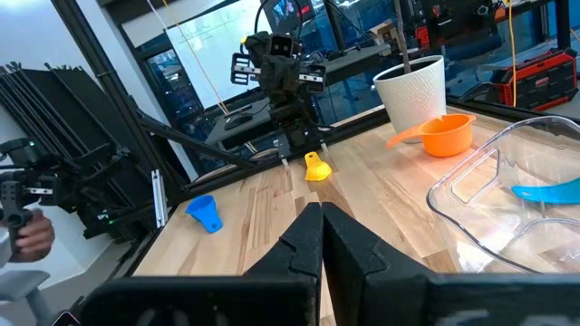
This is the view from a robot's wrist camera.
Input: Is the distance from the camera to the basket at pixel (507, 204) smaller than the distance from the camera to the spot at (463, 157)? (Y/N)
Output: Y
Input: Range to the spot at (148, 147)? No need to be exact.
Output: 0.7 m
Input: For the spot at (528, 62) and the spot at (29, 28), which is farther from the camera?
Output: the spot at (29, 28)
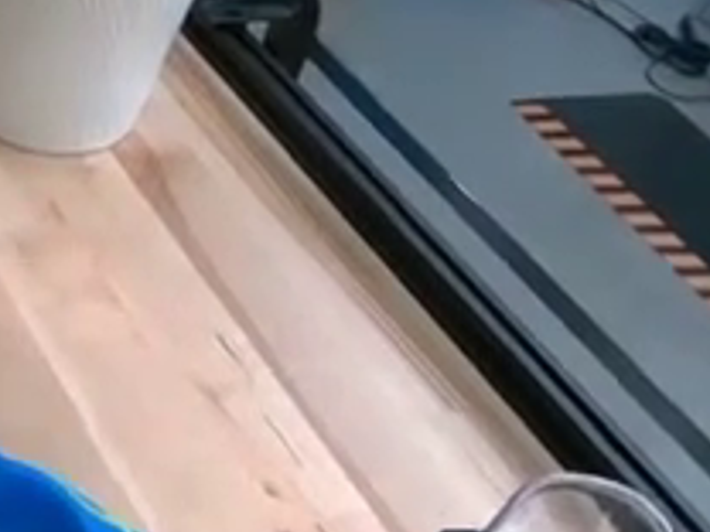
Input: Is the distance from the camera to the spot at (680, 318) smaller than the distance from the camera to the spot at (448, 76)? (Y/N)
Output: Y
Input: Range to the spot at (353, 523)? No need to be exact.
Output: 0.4 m
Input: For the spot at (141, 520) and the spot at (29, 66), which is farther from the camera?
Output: the spot at (29, 66)
